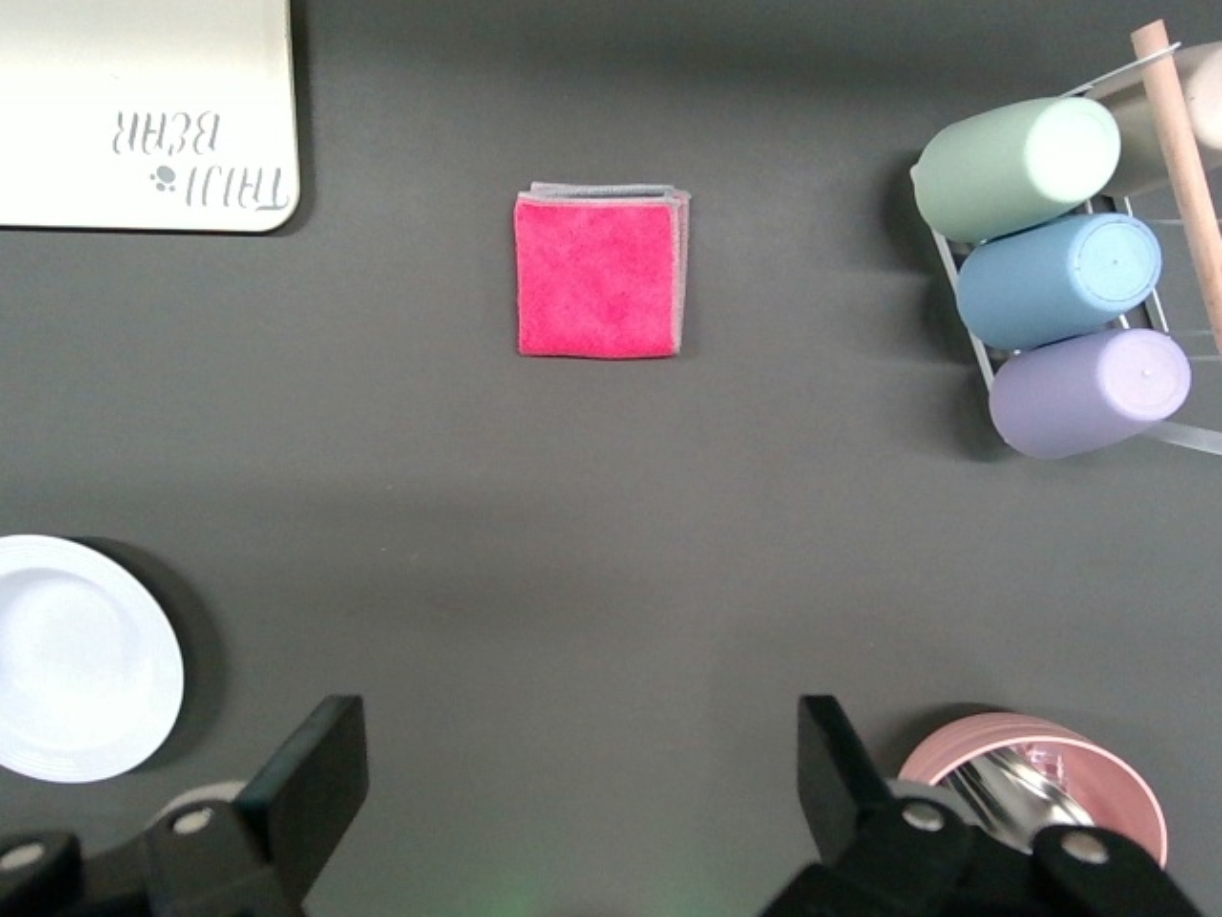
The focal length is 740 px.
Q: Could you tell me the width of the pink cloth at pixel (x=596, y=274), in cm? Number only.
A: 12.3
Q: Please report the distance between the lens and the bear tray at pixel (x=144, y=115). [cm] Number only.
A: 54.8
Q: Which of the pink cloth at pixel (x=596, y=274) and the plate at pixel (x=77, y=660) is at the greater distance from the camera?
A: plate
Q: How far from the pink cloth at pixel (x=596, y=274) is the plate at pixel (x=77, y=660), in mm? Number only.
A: 555
